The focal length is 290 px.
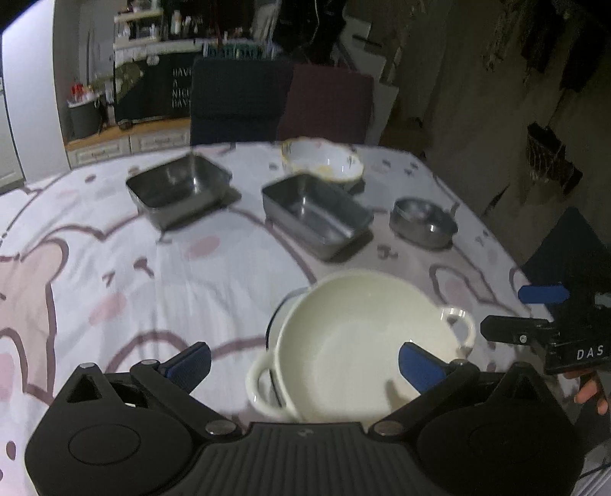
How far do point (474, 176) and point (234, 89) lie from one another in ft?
7.794

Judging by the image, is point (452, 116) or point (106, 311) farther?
point (452, 116)

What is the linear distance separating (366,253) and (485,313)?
0.213m

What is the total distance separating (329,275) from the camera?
1.183ft

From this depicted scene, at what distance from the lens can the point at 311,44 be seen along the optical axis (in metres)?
1.437

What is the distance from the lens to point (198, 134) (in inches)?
40.08

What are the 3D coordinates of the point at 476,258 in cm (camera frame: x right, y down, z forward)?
(31.7, -3.8, 45.9)

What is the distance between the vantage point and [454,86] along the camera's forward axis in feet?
6.952

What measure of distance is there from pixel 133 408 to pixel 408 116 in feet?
11.412

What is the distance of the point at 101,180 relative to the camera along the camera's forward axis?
15.35 inches

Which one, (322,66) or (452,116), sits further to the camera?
(452,116)

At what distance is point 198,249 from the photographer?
0.342 m

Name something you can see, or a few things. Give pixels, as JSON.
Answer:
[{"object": "cream bowl", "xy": [362, 343]}]

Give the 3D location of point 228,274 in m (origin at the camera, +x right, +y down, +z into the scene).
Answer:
(-0.090, -0.005, 0.328)

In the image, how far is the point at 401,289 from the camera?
0.285 metres

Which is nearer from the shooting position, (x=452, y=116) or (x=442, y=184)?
(x=442, y=184)

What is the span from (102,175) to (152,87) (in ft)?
5.352

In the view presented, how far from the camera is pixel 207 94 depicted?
0.884m
